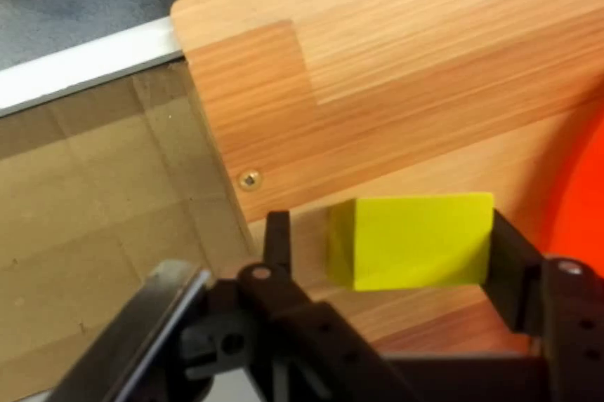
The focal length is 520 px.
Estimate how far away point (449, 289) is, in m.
0.200
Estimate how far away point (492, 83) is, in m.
0.183
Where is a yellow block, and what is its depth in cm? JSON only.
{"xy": [408, 243], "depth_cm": 15.0}
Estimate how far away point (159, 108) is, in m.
0.247
